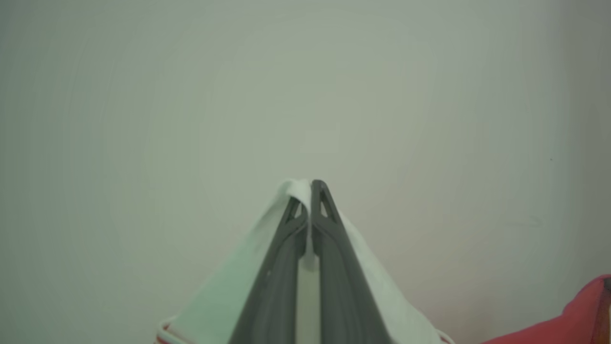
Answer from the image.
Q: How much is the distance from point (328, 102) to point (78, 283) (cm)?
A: 38 centimeters.
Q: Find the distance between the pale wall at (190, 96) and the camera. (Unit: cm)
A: 33 centimeters.
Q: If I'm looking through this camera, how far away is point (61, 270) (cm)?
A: 22 centimeters.
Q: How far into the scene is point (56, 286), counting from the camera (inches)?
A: 9 inches.
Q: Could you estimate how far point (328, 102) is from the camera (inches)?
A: 15 inches.
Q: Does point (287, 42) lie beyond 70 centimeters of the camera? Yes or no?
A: No.
